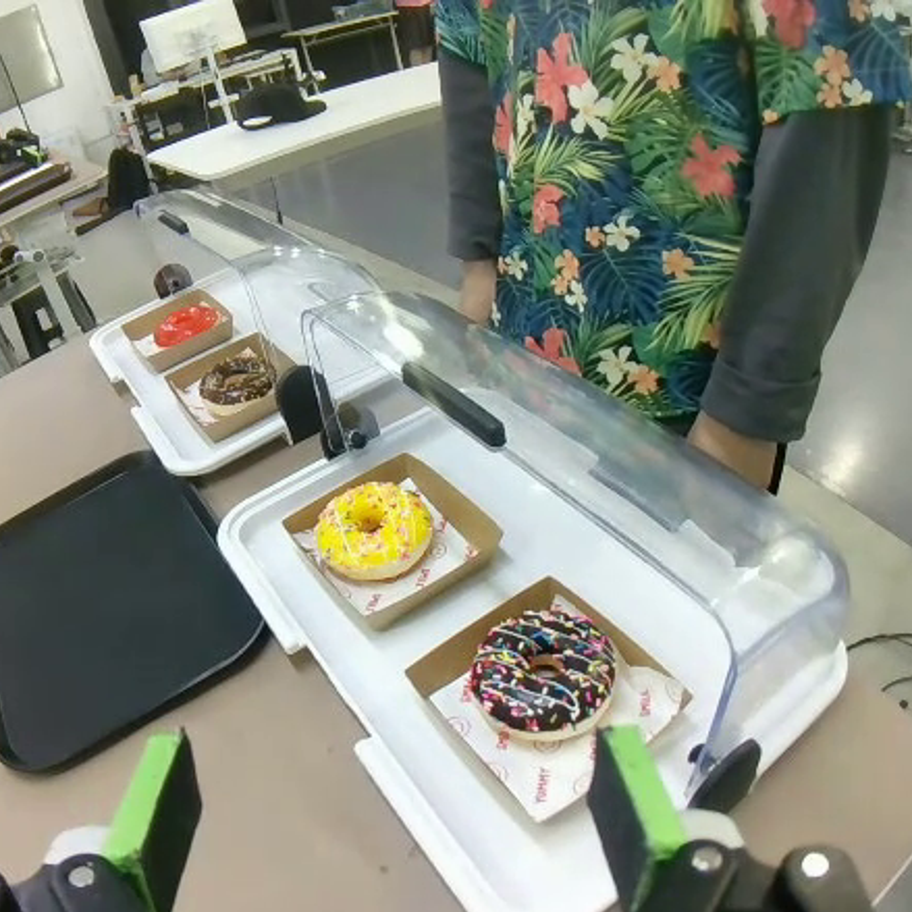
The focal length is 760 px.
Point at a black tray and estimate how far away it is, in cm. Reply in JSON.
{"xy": [106, 607], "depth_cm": 63.9}
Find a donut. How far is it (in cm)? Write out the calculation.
Location: (545, 665)
Edges: (475, 658), (611, 692)
Apparent span = sqrt((611 - 475)^2 + (692 - 658)^2) = 140 px
Real span ≈ 8.4 cm
Depth = focal length * real span / apparent span = 760 * 8.4 / 140 = 45.6 cm
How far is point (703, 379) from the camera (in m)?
0.556
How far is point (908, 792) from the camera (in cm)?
32.6
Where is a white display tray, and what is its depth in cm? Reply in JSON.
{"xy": [532, 881], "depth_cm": 37.6}
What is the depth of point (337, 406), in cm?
66.1
